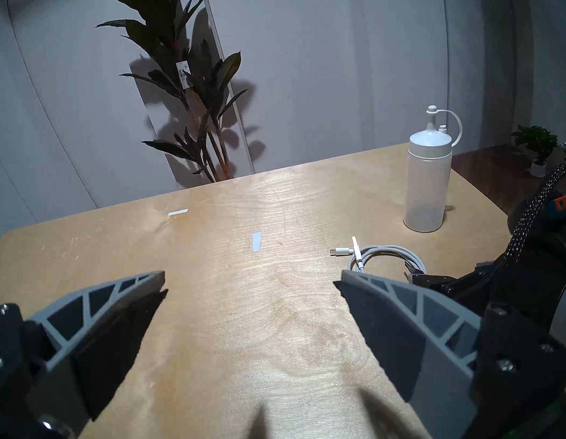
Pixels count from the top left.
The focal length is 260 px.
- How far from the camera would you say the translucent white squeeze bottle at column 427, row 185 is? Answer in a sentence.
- That's 0.314 m.
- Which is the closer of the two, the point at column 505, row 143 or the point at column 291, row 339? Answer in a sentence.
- The point at column 291, row 339 is closer to the camera.
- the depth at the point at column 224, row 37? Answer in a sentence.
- The point at column 224, row 37 sits about 1.372 m away.
